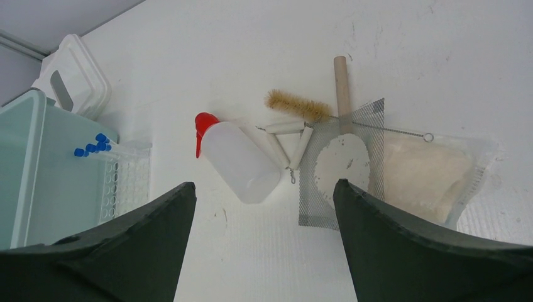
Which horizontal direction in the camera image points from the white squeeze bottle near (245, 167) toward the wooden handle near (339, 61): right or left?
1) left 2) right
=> 2)
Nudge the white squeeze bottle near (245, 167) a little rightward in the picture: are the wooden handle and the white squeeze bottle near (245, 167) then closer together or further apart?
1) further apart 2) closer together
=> 2)
